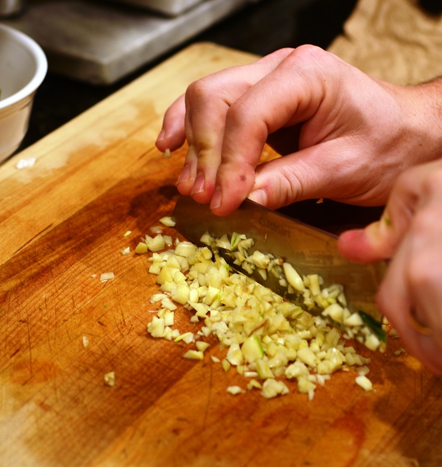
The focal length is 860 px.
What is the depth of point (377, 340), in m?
0.48
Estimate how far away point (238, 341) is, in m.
0.50
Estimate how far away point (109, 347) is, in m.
0.50
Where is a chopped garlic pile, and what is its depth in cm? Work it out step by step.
Pixel: (245, 320)
Endpoints: (135, 250), (370, 389)
Apparent span = sqrt((370 - 135)**2 + (389 - 250)**2) = 273 px
True span ~ 16.0 cm
Depth = focal length * true span / apparent span = 860 * 16.0 / 273 = 50.4 cm
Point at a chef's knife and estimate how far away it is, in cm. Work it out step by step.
Pixel: (288, 248)
Endpoints: (178, 199), (376, 288)
Apparent span = sqrt((376 - 178)**2 + (288 - 199)**2) = 217 px
True span ~ 12.6 cm
Depth = focal length * true span / apparent span = 860 * 12.6 / 217 = 49.9 cm
